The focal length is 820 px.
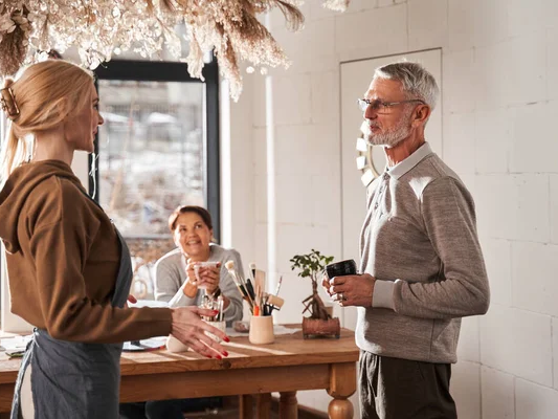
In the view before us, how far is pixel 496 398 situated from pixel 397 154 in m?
1.56

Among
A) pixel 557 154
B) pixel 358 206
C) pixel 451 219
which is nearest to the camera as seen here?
pixel 451 219

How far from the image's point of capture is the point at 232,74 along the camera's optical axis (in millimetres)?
3676

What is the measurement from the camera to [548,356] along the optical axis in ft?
10.1

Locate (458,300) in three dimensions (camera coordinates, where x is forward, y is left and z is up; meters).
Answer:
(2.06, -0.45, -0.23)

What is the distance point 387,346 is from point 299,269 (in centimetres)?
223

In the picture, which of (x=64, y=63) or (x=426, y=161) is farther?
(x=426, y=161)

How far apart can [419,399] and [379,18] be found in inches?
92.8

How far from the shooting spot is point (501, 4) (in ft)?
10.8

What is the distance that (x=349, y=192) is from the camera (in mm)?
4194

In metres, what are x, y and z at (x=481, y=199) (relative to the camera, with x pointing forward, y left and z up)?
(3.46, -0.85, 0.04)

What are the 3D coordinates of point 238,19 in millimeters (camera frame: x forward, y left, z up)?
(3427, 171, 796)

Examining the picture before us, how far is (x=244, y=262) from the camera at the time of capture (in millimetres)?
4651

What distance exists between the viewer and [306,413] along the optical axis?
443cm

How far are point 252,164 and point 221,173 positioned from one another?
10.1 inches

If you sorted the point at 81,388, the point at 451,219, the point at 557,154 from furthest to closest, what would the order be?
the point at 557,154
the point at 451,219
the point at 81,388

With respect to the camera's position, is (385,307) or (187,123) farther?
(187,123)

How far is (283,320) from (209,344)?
2.91m

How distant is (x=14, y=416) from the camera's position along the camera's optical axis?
1.82m

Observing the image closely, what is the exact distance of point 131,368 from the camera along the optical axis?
2682 millimetres

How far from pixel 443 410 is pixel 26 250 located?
1129mm

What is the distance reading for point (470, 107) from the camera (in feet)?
11.5
